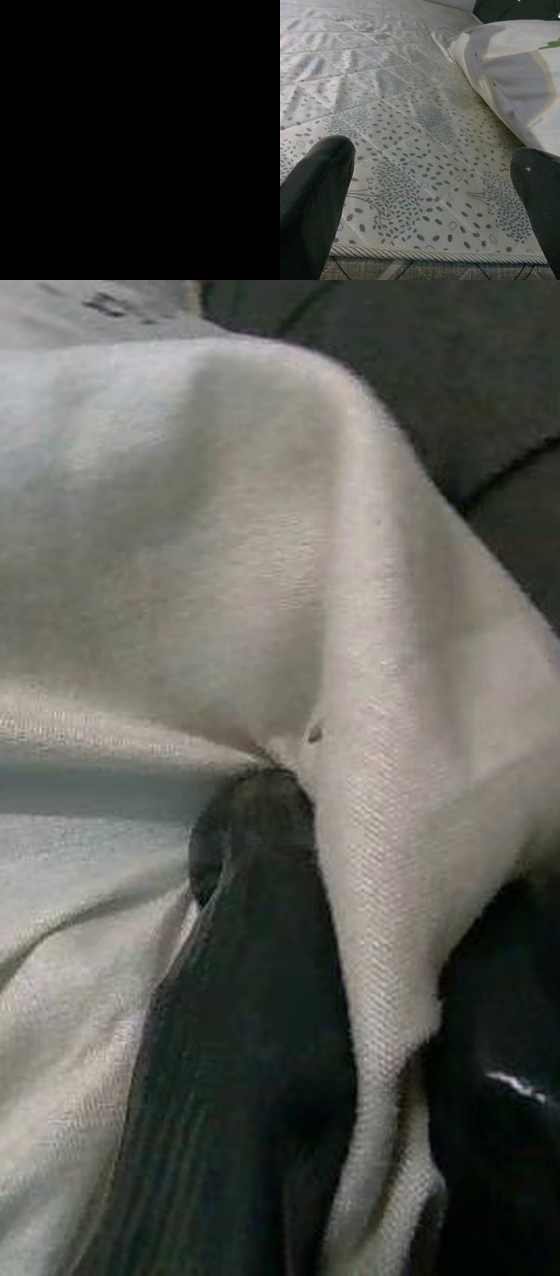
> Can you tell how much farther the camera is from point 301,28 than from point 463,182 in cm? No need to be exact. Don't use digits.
Twenty-four centimetres
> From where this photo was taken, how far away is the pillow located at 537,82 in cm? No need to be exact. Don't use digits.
Thirty-three centimetres
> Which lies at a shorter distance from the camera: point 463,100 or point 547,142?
Point 547,142
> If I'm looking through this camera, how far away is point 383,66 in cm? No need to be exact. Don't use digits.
Fifty-four centimetres
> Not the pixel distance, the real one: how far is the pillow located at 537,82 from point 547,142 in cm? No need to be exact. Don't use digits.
Nine centimetres
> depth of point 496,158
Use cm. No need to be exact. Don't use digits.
Forty centimetres
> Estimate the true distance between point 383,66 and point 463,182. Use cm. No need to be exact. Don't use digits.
Thirty-three centimetres
